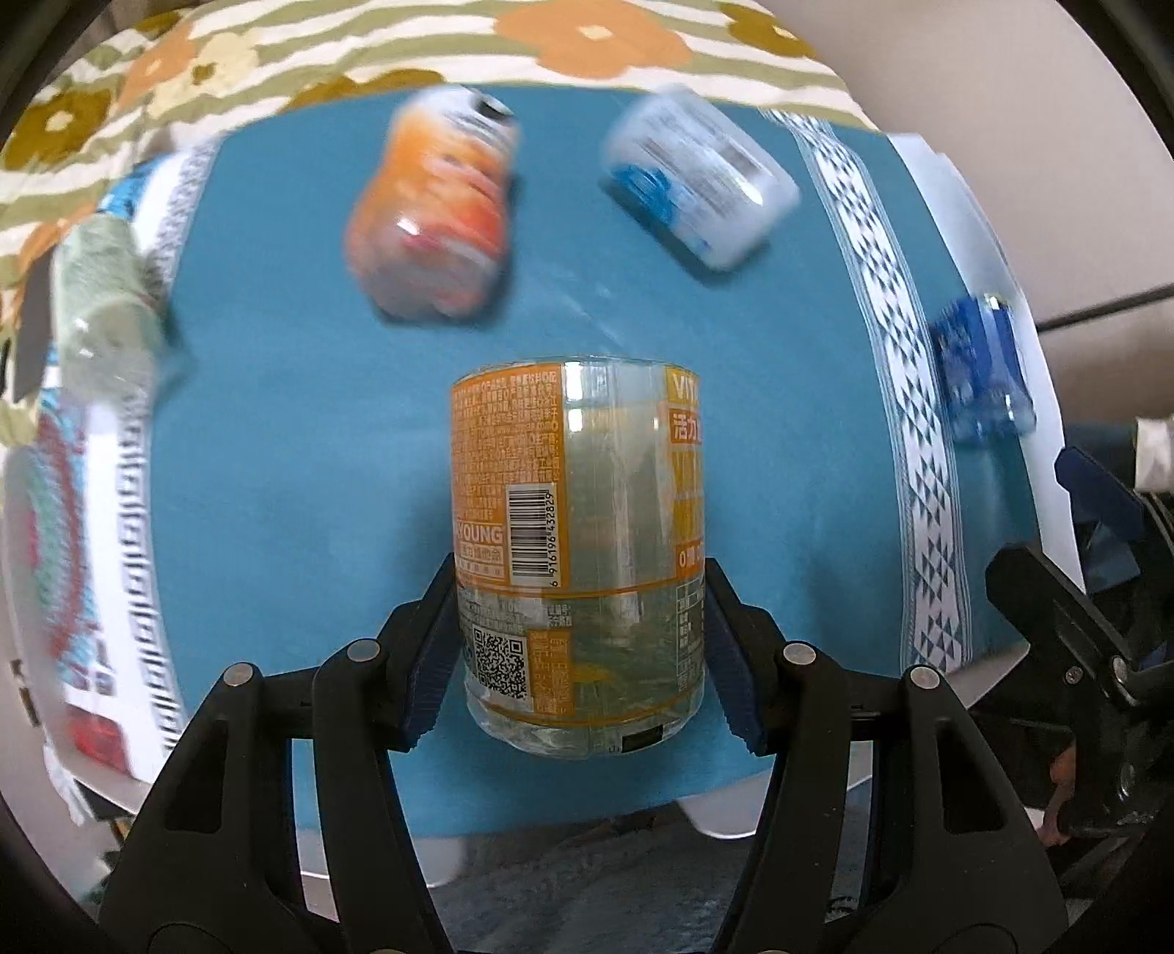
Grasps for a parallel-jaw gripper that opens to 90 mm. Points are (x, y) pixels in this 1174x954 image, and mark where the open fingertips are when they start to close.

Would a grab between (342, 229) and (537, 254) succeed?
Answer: Yes

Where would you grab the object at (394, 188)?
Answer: [[339, 211], [547, 202]]

